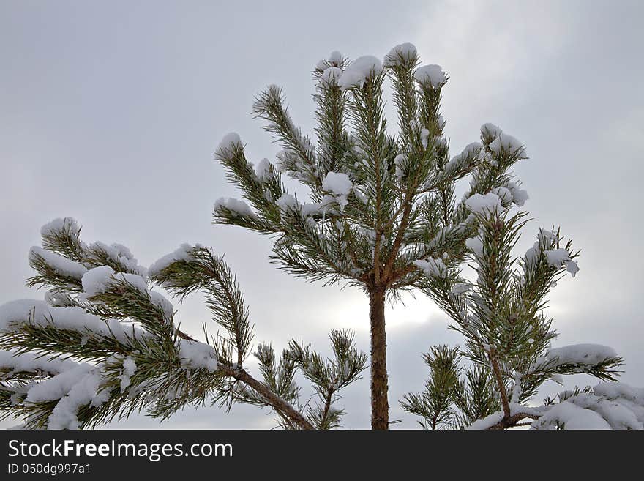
Query: I need the width of the snow-covered pine branch at (367, 184).
Result: around 64.5 centimetres
Query: Planning a pinch grasp: is the tree trunk narrower than the 2 centimetres finger gap? (yes/no)
Result: no
